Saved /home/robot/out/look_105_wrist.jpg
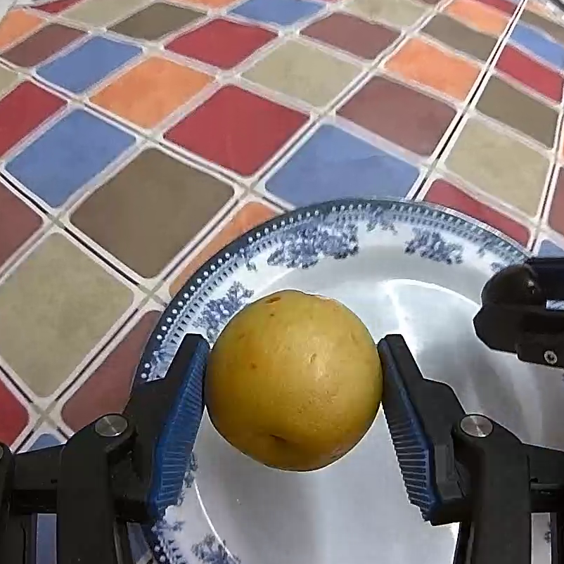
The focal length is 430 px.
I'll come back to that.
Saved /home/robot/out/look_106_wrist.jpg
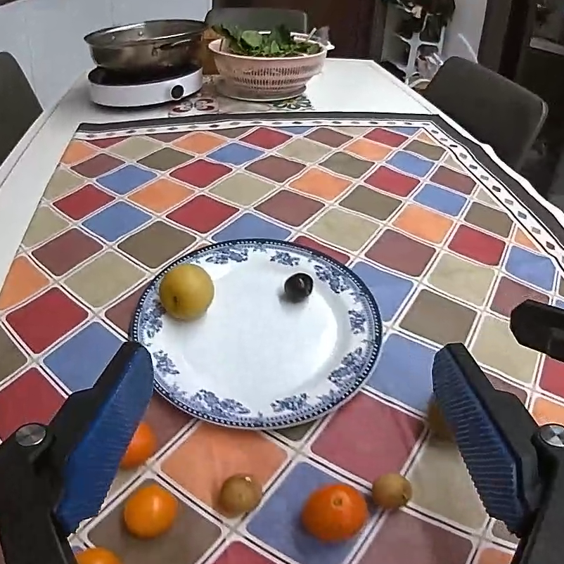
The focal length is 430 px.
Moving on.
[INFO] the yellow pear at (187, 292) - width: 4.9 cm
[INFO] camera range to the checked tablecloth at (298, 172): 61.6 cm
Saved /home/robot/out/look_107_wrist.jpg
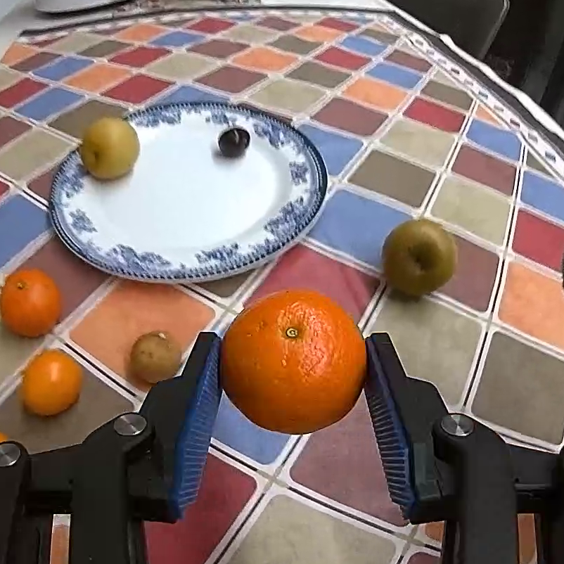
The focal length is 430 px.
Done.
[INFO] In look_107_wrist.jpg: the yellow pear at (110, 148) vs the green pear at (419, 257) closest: The green pear
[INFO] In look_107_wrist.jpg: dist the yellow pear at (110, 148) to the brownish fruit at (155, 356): 17.6 cm
